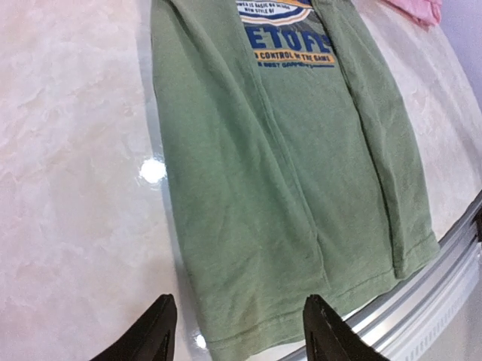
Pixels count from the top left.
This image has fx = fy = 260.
<question>If you want to line up with the green cloth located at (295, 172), is it a left or a right move?</question>
<answer>Right</answer>
<question>Would the hand remain short of the green cloth following a 27cm forward move along its axis? Answer yes or no.</question>
<answer>No</answer>
<question>How far do you have to raise or lower the gripper, in its own frame, to point straight at the green cloth?</question>
<answer>0.5cm up</answer>
